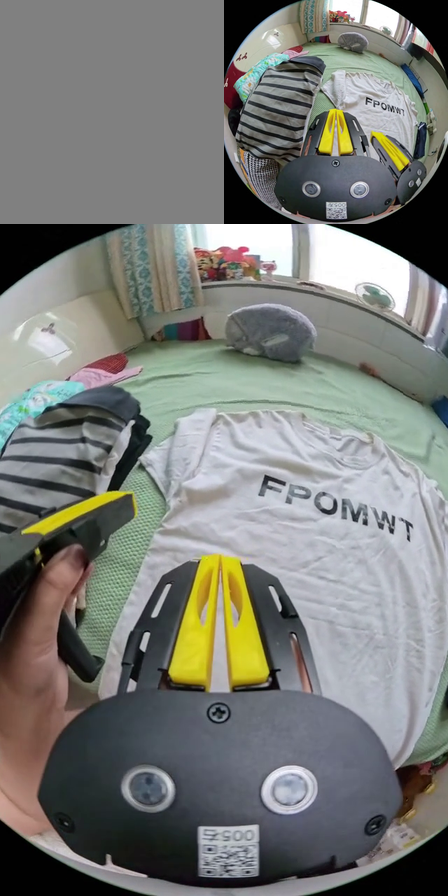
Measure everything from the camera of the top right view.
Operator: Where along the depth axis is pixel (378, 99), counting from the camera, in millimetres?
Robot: About 302 mm
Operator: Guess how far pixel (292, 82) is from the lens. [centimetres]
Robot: About 15.2 cm
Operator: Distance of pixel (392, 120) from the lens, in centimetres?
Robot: About 25.6 cm
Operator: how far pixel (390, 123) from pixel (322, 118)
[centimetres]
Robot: About 32.5 cm
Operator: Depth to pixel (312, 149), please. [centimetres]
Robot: About 6.2 cm
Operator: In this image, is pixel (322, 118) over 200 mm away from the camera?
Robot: No
